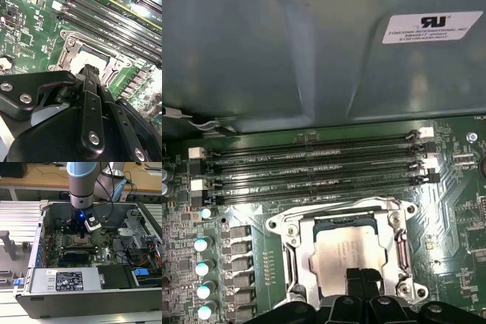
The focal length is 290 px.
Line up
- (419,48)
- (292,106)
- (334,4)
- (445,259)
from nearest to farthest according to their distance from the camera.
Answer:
(334,4), (419,48), (292,106), (445,259)

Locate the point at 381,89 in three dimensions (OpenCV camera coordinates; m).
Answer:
(0.030, -0.038, 0.151)

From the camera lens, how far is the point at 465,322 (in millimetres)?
92

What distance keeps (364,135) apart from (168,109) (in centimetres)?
11.9

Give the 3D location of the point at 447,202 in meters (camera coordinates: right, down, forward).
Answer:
(0.087, 0.028, 0.199)

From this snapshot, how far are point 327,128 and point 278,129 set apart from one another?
0.111 ft

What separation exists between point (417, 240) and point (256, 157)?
12.3 centimetres

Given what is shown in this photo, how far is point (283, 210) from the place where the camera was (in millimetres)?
196

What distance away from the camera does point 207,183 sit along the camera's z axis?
0.18 metres

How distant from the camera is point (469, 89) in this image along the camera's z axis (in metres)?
0.16

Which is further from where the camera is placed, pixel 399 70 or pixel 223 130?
pixel 223 130

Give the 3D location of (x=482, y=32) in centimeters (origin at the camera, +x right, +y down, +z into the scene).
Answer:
(5.8, -4.7, 10.3)

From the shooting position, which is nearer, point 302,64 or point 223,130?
point 302,64

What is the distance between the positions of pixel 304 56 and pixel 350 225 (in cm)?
11.4

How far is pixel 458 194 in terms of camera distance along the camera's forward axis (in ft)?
0.65

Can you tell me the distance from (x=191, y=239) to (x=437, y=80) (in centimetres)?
17.8

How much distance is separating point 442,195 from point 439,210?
0.01 m

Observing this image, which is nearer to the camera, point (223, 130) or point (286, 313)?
point (286, 313)

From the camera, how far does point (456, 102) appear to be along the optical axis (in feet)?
0.60

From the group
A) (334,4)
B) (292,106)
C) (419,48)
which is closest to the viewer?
(334,4)

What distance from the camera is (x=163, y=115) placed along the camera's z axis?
0.512ft

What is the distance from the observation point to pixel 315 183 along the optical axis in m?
0.20

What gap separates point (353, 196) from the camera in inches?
7.76
